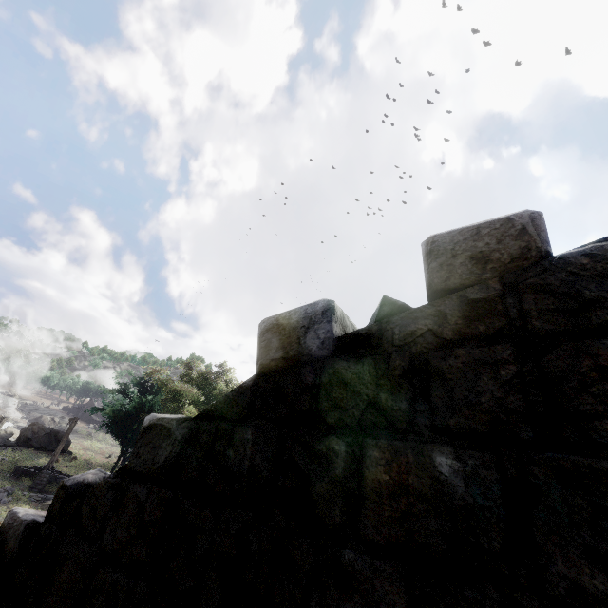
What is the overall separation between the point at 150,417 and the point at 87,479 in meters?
1.10

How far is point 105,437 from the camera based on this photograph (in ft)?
227

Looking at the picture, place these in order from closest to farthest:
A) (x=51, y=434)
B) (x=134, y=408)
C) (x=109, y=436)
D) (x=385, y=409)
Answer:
(x=385, y=409) → (x=134, y=408) → (x=51, y=434) → (x=109, y=436)

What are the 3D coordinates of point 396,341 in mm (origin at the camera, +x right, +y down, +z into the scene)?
(543, 220, 1782)

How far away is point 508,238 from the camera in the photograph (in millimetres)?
1671

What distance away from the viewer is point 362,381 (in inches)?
69.7

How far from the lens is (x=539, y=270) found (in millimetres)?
1547

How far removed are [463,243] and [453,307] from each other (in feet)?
1.33

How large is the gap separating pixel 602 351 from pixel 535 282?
16.5 inches

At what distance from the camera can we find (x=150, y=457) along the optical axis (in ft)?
7.77

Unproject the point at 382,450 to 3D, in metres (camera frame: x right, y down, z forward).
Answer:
(0.39, 0.73, 1.51)

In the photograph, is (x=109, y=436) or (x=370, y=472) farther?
(x=109, y=436)

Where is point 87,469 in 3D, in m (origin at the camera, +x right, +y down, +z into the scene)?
(-23.35, 17.91, 32.84)

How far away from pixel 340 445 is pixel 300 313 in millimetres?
950

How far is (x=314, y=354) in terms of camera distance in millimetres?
2045

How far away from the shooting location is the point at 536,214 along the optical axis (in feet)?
5.39

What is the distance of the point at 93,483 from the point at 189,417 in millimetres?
1518

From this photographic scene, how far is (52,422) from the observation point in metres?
72.1

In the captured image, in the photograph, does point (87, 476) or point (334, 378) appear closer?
point (334, 378)

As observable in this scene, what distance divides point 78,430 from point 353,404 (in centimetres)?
8429

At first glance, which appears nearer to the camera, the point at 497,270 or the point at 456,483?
the point at 456,483

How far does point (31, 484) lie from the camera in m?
20.6

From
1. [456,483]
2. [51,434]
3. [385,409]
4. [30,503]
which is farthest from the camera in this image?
[51,434]
